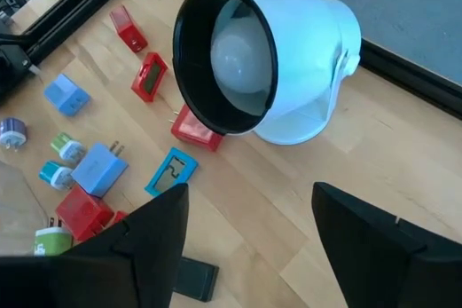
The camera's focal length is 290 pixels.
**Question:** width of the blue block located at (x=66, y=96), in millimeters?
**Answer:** 60 millimetres

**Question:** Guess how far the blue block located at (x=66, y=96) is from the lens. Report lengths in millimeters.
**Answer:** 427 millimetres

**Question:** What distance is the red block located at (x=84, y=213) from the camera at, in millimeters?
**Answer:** 345 millimetres

